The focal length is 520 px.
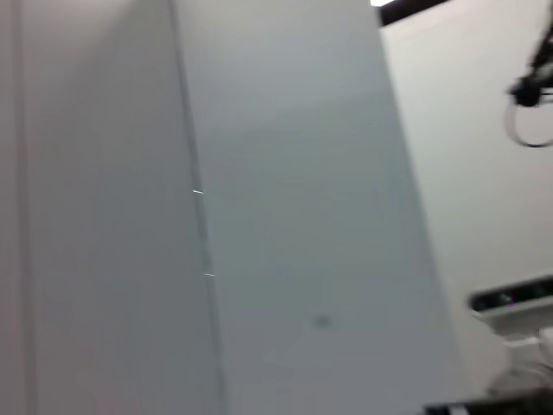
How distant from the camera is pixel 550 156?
1109 millimetres
